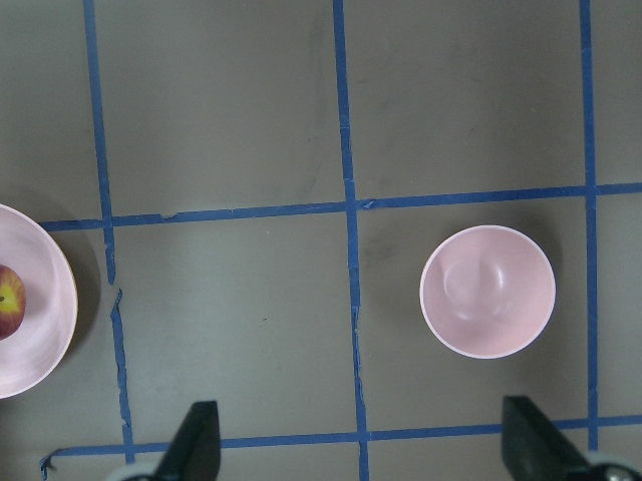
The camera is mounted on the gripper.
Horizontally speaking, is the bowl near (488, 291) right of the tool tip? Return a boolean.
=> True
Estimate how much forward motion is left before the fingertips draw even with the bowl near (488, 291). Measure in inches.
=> 11.8 in.
